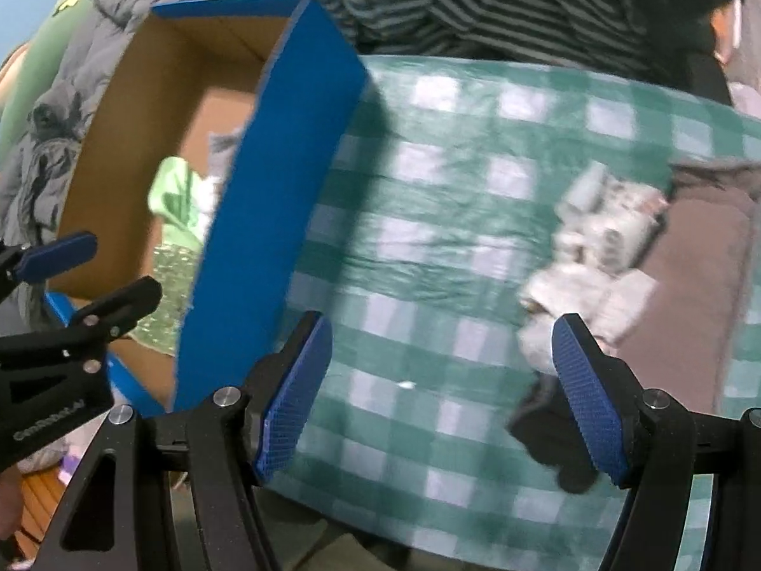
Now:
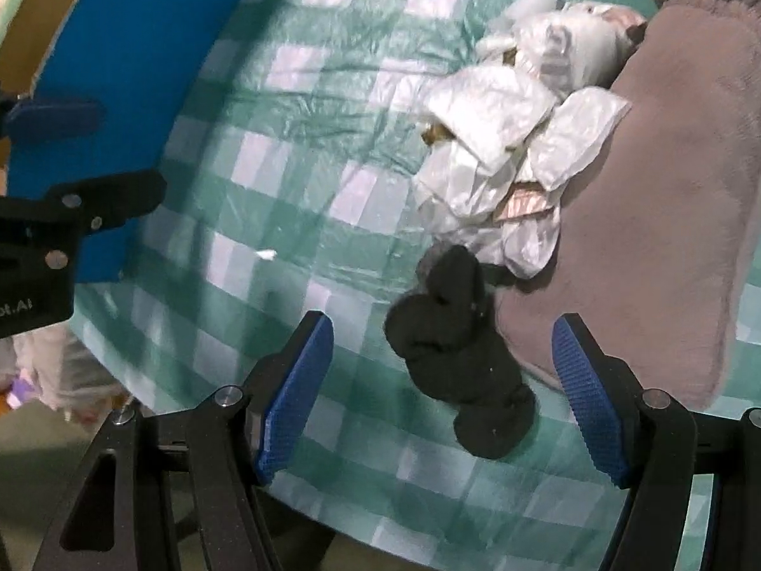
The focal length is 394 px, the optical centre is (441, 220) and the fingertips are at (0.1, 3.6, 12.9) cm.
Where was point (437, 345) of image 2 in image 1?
[553, 438]
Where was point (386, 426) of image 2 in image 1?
[504, 485]
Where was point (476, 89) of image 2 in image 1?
[561, 282]
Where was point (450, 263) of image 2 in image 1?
[552, 389]
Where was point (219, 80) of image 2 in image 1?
[331, 244]
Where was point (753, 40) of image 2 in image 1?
[741, 217]
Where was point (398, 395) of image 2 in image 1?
[512, 464]
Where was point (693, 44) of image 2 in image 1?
[701, 230]
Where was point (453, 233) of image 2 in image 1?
[551, 369]
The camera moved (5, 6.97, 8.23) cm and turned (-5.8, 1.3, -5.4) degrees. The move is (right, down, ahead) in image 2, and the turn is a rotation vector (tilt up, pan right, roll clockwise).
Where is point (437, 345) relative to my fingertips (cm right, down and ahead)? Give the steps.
Match in image 1: (553, 438)
Lens distortion: too large to triangulate
Depth ~ 13.2 cm
Right of the camera ~ -0.1 cm
Down from the camera ~ 4.4 cm
From the fingertips = (right, down, depth) - fingertips = (-0.1, 4.4, 13.2) - (0.1, 3.6, 12.9) = (-0.2, 0.8, 0.3) cm
If I closed now, would that point be between the fingertips? yes
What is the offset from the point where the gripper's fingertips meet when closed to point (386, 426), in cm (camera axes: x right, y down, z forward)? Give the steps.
Match in image 1: (504, 485)
Lens distortion: too large to triangulate
Depth ~ 17.3 cm
Right of the camera ~ -2.7 cm
Down from the camera ~ 10.2 cm
From the fingertips = (right, down, depth) - fingertips = (-2.7, 10.2, 17.3) - (0.1, 3.6, 12.9) = (-2.8, 6.6, 4.4) cm
If I closed now, would that point be between the fingertips? no
